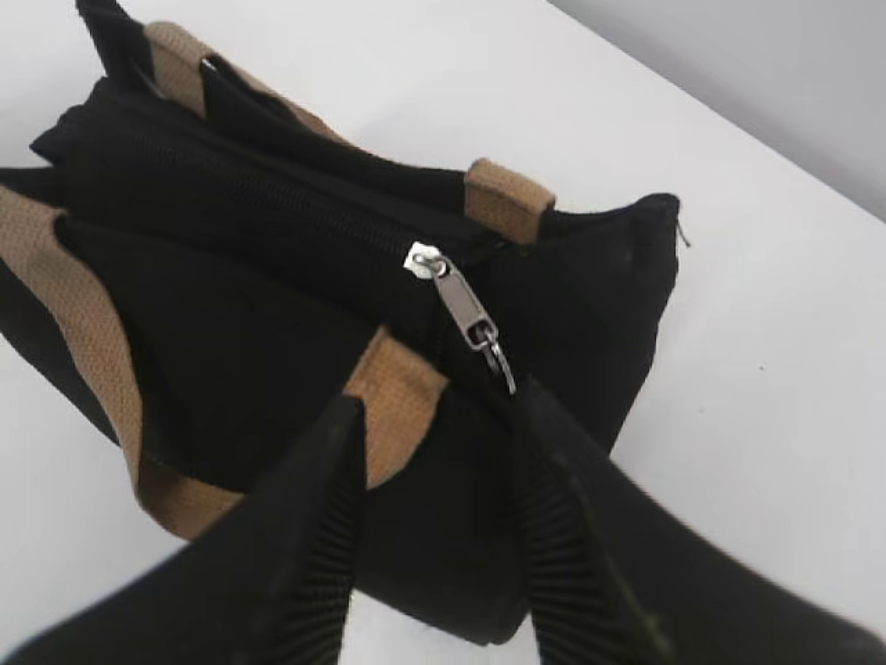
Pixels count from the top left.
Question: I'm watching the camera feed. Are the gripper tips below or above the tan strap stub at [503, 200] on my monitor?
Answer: below

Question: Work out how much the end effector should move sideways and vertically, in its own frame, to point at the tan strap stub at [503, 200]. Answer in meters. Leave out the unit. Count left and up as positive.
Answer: (-0.018, 0.026)

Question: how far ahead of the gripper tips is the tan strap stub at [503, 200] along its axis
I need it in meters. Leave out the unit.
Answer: 0.069

